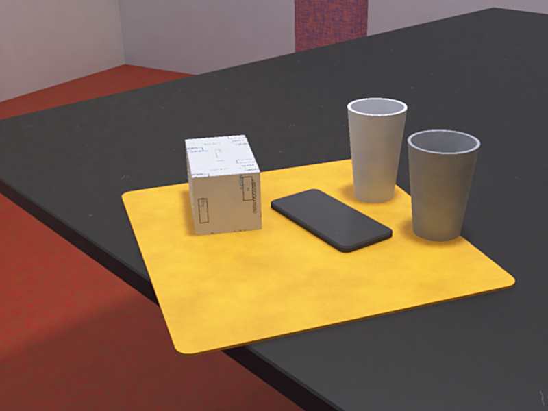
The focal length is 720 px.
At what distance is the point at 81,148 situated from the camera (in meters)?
1.082

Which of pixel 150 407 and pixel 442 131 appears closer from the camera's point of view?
pixel 442 131

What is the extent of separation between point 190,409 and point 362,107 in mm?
849

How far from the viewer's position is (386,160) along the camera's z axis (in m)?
0.844

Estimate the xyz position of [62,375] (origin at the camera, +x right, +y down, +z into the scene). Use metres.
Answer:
(-0.464, 0.374, 1.580)

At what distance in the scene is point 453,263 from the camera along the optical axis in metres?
0.734

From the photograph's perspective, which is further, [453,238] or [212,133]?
[212,133]

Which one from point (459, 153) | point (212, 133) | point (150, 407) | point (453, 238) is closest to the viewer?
point (459, 153)

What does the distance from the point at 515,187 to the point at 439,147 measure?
0.579 feet

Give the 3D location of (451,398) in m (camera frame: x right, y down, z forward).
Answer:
(0.136, 0.148, 0.551)

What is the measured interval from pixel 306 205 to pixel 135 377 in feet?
2.883

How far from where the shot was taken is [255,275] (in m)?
0.722

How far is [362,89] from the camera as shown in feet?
4.396

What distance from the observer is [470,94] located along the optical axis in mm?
1291

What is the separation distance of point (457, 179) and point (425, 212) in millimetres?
51

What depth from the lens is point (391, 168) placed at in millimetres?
853

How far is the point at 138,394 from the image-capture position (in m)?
1.516
